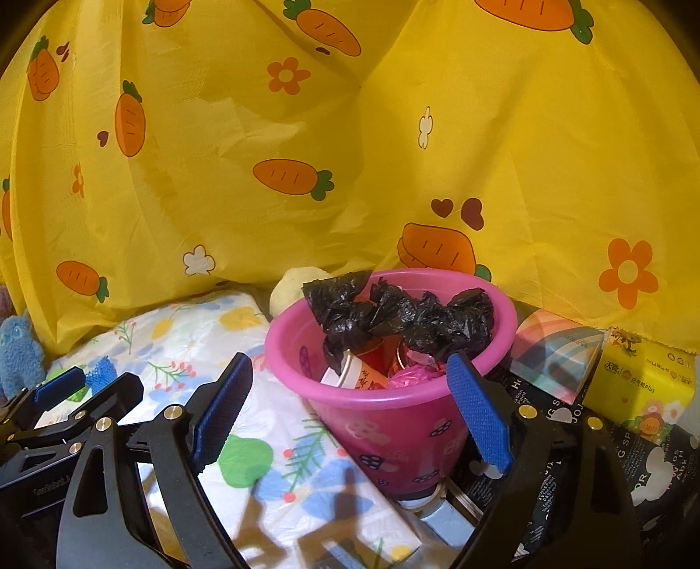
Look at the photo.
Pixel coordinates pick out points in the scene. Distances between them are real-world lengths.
Pixel (397, 431) lies at a distance from pixel (460, 77) of about 42.4 centimeters.
distance from pixel (380, 173) to pixel (331, 495) is roughly 52.9 centimeters
In this photo, of pixel (380, 173) and pixel (537, 265), the one closer to the camera is pixel (537, 265).
The range from the camera to pixel (306, 299) is 32.1 centimeters.
The distance between the lens and pixel (331, 495) is 16.2 centimeters.
Between pixel (409, 73) and pixel (397, 431), the more distant from the lens is pixel (409, 73).
The direct distance between pixel (409, 73) and pixel (537, 265) works out to 36.3 centimeters.
The camera's distance to pixel (460, 77) comes out to 26.5 centimeters.
